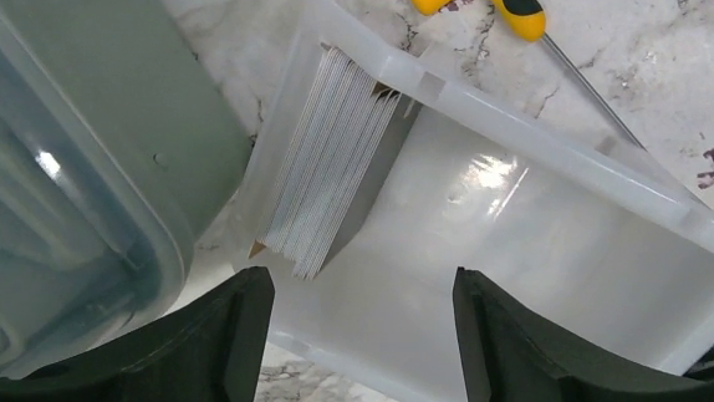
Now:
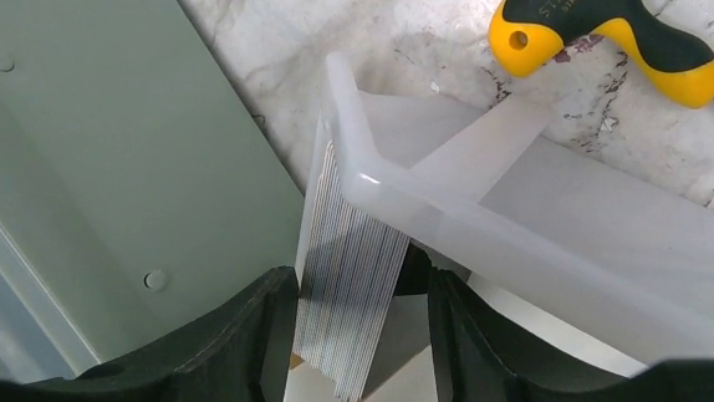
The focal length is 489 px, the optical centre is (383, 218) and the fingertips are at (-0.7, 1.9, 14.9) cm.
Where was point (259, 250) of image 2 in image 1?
[219, 157]
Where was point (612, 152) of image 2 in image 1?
[485, 75]
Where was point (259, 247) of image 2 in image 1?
[219, 154]
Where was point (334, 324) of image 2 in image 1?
[304, 207]
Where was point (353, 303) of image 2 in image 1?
[329, 182]
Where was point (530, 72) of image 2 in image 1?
[435, 13]
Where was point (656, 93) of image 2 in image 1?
[510, 34]
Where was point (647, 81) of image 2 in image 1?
[505, 25]
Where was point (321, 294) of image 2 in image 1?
[297, 180]
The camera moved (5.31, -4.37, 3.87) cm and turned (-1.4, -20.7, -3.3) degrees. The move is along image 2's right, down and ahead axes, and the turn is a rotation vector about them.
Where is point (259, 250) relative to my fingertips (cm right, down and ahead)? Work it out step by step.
Same point in image 1: (219, 157)
Lens distortion: small
With the camera's turn undone = (219, 157) rotated by (1.4, 20.7, 3.3) degrees = (405, 144)
Parallax in x = 405 - 259 = 146 px
Pixels from centre = 405 - 383 = 22 px
Depth = (focal length * move right - pixels from centre * move ahead) / parallax = (489 * 5.31 - 22 * 3.87) / 146 = (2596.59 - 85.14) / 146 = 2511.45 / 146 = 17.2 cm
Right of the camera = (x - centre x) * depth / focal length = (259 - 383) * 17.2 / 489 = -4.4 cm
Down from the camera = (y - centre y) * depth / focal length = (250 - 218) * 17.2 / 489 = 1.1 cm
Offset = (right, down, depth) - fingertips = (-4.4, 1.1, 17.2) - (-0.7, 1.9, 14.9) = (-3.7, -0.8, 2.3) cm
If I closed now, would that point be between the fingertips? no
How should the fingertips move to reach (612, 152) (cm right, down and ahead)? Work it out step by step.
Same point in image 1: (485, 75)
Lens distortion: small
With the camera's turn undone = (485, 75) rotated by (1.4, 20.7, 3.3) degrees = (707, 50)
Parallax in y = 50 - 152 = -102 px
Pixels from centre = 50 - 218 = -168 px
Depth = (focal length * move down - pixels from centre * move ahead) / parallax = (489 * (-4.37) - (-168) * 3.87) / (-102) = (-2136.93 - (-650.16)) / (-102) = -1486.77 / (-102) = 14.6 cm
Right of the camera = (x - centre x) * depth / focal length = (612 - 383) * 14.6 / 489 = 6.8 cm
Down from the camera = (y - centre y) * depth / focal length = (152 - 218) * 14.6 / 489 = -2.0 cm
Offset = (right, down, depth) - fingertips = (6.8, -2.0, 14.6) - (-0.7, 1.9, 14.9) = (7.5, -3.9, -0.3) cm
If I closed now, would that point be between the fingertips? no
